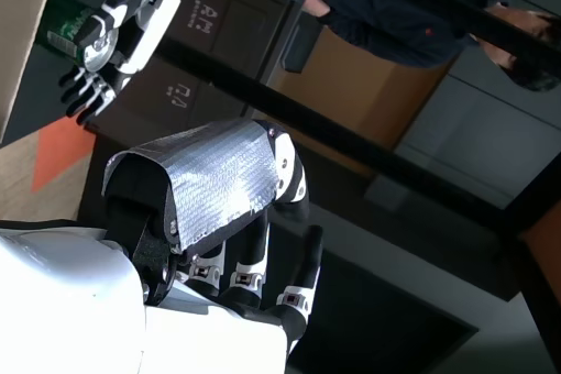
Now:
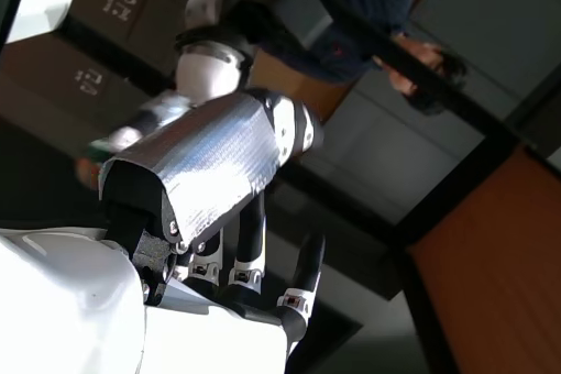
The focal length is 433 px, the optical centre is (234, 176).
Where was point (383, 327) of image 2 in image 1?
[503, 330]
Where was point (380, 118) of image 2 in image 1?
[481, 102]
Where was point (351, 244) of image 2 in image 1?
[458, 241]
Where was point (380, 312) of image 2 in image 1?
[498, 315]
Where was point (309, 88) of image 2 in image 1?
[400, 76]
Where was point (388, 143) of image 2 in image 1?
[493, 128]
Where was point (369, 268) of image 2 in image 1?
[481, 266]
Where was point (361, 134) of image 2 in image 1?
[460, 121]
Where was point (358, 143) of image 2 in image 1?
[457, 131]
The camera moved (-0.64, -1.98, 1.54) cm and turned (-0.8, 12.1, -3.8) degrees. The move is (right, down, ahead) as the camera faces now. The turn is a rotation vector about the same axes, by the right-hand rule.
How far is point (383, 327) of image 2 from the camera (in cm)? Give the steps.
In image 1: (503, 330)
Lens distortion: small
With the camera's turn undone = (503, 330) rotated by (0.8, -12.1, 3.8) degrees = (379, 322)
Disparity in y = 322 − 327 = -5 px, too small to triangulate
Estimated depth ≈ 245.5 cm
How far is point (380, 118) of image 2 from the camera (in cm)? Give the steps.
In image 1: (481, 102)
Lens distortion: small
With the camera's turn undone = (481, 102) rotated by (0.8, -12.1, 3.8) degrees = (376, 115)
Disparity in x = 376 − 380 = -4 px, too small to triangulate
Estimated depth ≈ 215.2 cm
